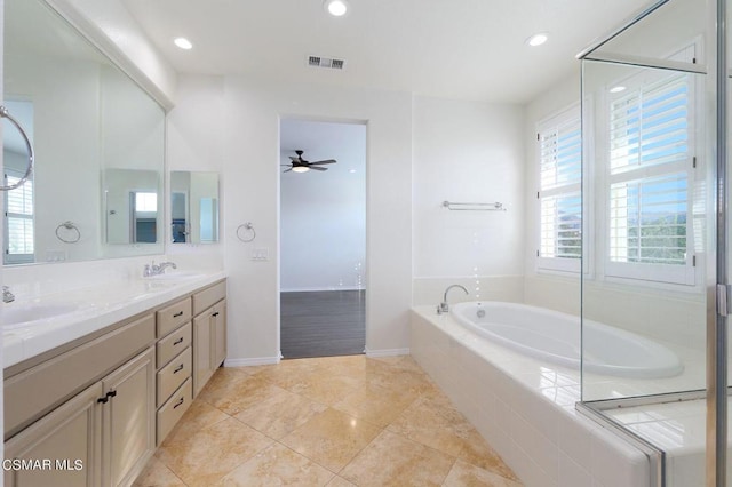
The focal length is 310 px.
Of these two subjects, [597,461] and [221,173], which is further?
[221,173]

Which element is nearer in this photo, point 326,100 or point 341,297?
point 326,100

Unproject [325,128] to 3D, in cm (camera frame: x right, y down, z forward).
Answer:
(-58, -163, 436)

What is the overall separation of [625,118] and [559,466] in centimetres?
203

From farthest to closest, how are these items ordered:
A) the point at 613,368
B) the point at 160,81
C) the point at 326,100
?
the point at 326,100 > the point at 160,81 > the point at 613,368

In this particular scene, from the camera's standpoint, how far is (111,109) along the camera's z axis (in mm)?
2135

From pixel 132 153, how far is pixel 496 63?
3.08 meters

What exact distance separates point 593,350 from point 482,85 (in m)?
2.55

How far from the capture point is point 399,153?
314 cm

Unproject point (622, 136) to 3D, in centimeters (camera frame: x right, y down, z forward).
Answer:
(163, -68, 195)

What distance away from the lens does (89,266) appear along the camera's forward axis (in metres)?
1.89

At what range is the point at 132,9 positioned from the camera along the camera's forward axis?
6.75 feet

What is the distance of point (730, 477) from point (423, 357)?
190 cm

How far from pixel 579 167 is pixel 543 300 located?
1.35 meters

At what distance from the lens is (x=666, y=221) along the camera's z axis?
1589mm

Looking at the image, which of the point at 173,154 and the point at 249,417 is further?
the point at 173,154

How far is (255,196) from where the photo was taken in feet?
9.45

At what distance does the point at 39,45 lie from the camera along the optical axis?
1.57m

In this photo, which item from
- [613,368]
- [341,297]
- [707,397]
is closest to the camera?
[707,397]

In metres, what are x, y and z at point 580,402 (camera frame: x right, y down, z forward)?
(0.95, 0.71, 1.36)

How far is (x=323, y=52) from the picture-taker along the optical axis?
2502mm

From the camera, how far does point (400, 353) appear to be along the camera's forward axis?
3145 mm

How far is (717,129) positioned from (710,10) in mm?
461
